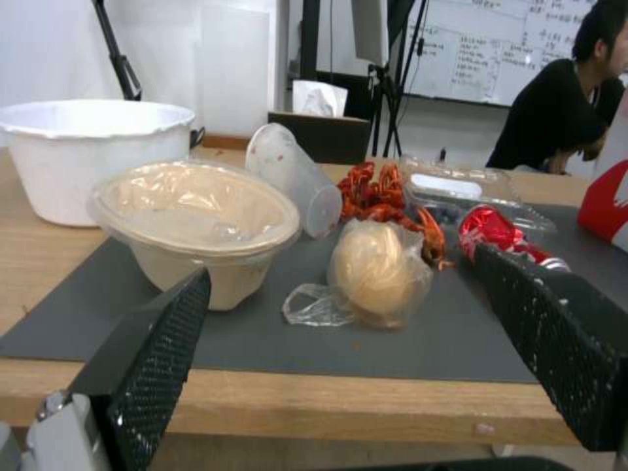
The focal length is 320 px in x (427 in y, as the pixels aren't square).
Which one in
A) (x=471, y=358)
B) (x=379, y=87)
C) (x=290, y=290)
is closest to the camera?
(x=471, y=358)

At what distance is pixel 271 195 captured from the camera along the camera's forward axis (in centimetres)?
32.5

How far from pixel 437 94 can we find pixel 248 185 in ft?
8.174

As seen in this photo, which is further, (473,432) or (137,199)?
(137,199)

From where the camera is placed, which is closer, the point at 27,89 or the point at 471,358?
the point at 471,358

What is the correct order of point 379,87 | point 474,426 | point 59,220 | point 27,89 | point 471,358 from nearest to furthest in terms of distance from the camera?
point 474,426, point 471,358, point 59,220, point 27,89, point 379,87

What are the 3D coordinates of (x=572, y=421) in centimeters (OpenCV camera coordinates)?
(6.3, 3.3, 7.7)

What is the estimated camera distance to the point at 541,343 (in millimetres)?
85

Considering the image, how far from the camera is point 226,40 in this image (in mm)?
695

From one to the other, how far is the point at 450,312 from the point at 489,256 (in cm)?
22.0

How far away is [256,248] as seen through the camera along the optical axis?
0.755 feet

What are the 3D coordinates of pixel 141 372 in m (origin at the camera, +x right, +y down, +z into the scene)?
(-0.040, 0.023, 0.074)

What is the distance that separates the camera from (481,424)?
8.53 inches

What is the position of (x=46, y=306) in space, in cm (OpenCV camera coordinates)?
(-22.5, 4.3, 26.6)

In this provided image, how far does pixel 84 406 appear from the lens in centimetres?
6.2

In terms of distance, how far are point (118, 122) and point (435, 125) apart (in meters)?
2.680

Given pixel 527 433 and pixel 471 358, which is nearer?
pixel 527 433

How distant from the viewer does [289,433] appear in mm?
211

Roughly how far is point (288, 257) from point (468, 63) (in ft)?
8.457

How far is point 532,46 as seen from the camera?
2391mm

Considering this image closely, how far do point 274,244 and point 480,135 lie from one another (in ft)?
9.925

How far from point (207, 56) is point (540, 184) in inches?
32.16

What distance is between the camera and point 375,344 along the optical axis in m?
0.264
